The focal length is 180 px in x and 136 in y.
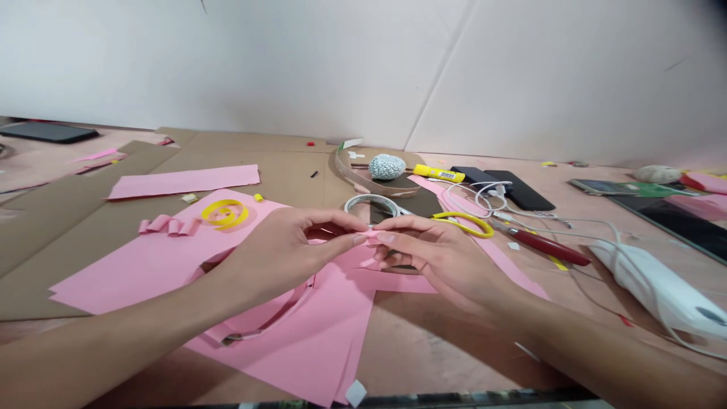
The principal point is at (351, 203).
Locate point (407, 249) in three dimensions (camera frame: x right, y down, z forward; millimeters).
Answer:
(52, 57, 168)

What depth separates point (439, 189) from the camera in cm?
39.8

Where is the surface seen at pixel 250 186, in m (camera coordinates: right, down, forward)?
(-0.182, -0.041, 0.322)

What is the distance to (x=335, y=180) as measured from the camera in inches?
14.39

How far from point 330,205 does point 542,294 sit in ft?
1.110

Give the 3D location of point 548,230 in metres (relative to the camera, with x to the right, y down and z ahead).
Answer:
(0.378, 0.068, 0.344)

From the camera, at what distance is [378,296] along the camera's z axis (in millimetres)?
209

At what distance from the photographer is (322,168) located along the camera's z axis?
0.390m

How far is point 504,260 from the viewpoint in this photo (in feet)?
0.892

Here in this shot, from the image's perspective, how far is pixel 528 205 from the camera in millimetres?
387

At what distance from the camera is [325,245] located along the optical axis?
0.156 metres

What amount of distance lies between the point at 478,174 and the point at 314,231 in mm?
439

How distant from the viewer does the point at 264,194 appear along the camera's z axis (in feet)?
1.027

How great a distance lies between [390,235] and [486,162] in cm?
56.9

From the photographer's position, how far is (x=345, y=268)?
0.227 metres

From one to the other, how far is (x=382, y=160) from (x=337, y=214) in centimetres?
24.7
